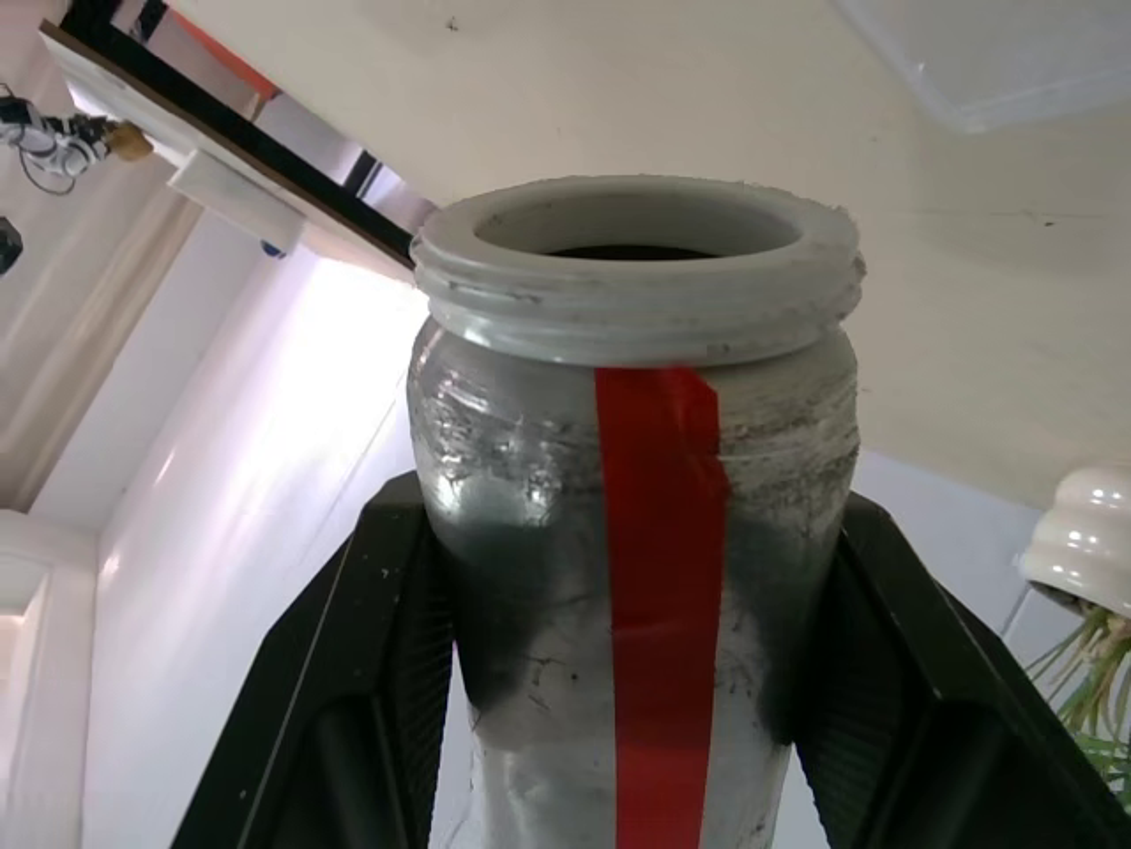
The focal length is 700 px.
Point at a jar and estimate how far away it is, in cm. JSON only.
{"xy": [562, 283], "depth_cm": 5.6}
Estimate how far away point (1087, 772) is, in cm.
5.7
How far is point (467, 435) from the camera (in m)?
0.06
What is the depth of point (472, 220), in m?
0.07
